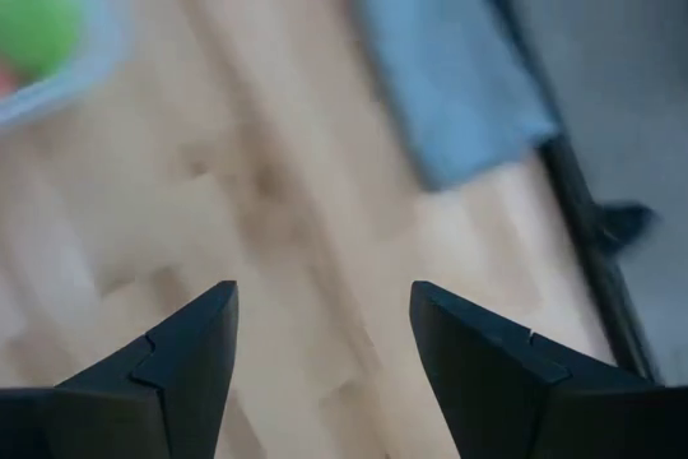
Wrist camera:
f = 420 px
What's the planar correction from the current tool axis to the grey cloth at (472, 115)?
13.2 cm right and 2.3 cm up
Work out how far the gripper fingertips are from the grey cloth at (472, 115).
28.3 cm
